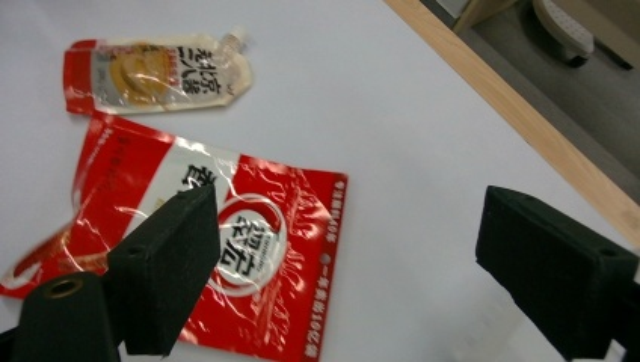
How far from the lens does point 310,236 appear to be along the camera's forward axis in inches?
10.67

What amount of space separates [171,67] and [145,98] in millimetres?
40

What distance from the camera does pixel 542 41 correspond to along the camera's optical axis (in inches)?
62.00

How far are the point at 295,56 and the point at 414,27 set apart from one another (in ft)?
0.677

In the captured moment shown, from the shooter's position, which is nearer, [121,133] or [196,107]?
[121,133]

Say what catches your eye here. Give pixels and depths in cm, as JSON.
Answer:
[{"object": "red bag", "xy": [292, 249], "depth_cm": 26.5}, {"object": "pouch", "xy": [159, 71], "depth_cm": 30.2}]

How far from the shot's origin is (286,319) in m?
0.239

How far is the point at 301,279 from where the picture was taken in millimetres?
254

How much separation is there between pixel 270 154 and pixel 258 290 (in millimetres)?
123

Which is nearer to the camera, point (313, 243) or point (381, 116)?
point (313, 243)

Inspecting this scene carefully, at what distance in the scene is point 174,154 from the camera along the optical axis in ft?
0.913

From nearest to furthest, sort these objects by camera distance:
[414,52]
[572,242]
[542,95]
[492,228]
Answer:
[572,242] < [492,228] < [414,52] < [542,95]

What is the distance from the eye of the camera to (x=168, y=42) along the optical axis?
33.2 cm

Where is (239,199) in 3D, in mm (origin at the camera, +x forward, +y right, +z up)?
(280, -68, -16)

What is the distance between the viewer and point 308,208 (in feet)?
0.926

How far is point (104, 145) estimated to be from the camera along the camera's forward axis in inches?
10.20

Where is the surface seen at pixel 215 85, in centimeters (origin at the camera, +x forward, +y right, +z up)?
(31.8, -10.1, 9.3)

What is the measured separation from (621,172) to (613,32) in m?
0.557
